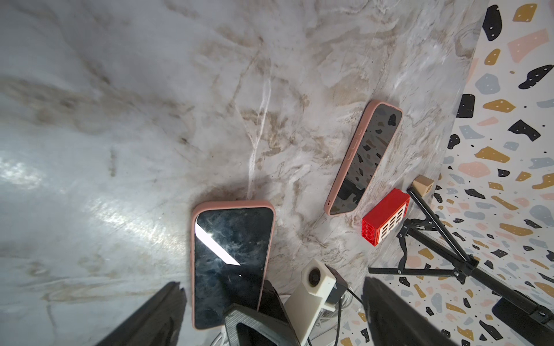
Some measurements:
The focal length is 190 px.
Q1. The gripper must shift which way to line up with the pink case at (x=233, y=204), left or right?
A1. left

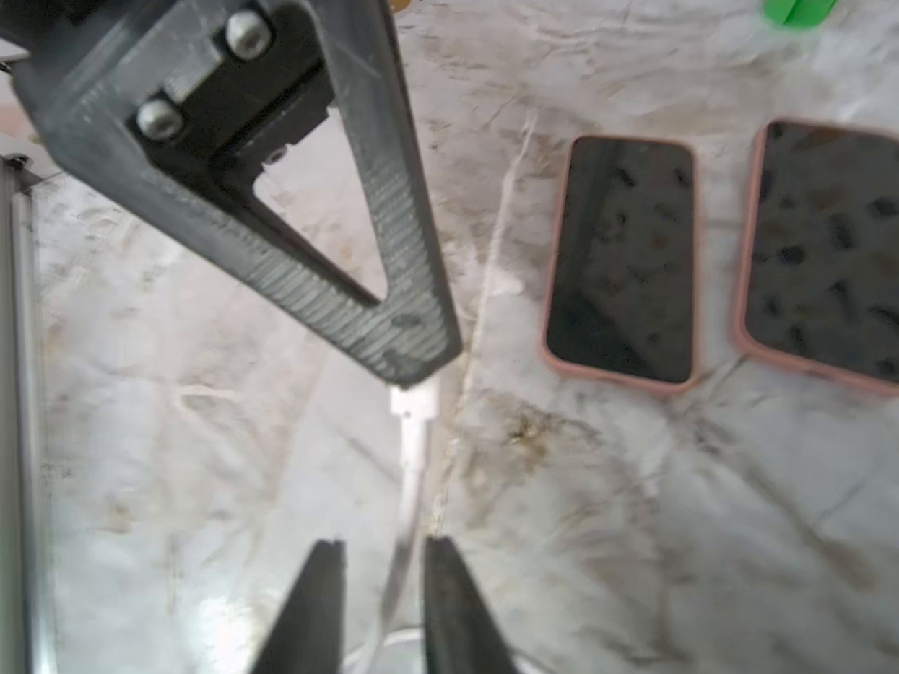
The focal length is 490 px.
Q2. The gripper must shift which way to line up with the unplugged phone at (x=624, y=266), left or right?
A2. right

